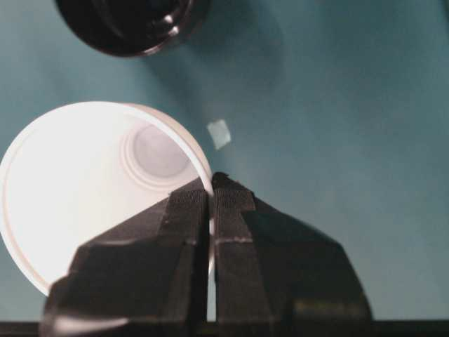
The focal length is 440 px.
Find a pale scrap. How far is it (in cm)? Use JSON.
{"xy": [219, 134], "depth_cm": 29.6}
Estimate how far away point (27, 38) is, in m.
0.286
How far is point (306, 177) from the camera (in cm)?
30.0
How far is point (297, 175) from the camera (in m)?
0.301
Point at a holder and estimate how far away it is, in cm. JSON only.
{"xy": [130, 24], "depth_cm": 26.6}
